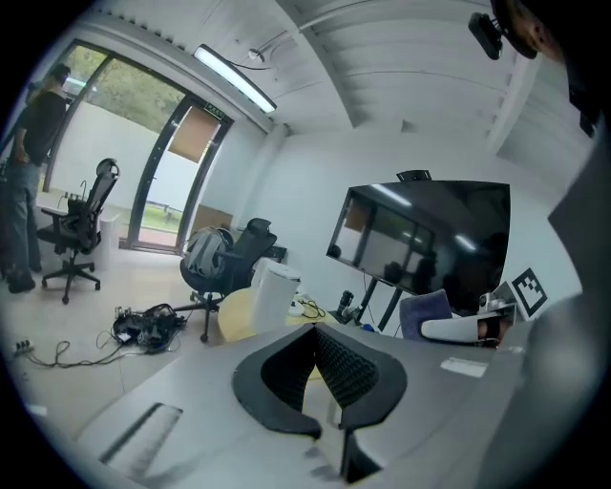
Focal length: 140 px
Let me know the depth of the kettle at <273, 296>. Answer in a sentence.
From the lens, the kettle at <273, 296> is about 472 millimeters away.
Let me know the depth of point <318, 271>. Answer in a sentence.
From the lens, point <318, 271> is about 1616 millimeters away.
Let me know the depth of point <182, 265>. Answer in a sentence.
From the lens, point <182, 265> is about 974 millimeters away.
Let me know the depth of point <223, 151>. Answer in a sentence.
From the lens, point <223, 151> is about 1951 millimeters away.
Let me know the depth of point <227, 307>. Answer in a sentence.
From the lens, point <227, 307> is about 518 millimeters away.
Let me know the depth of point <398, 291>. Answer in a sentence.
From the lens, point <398, 291> is about 863 millimeters away.
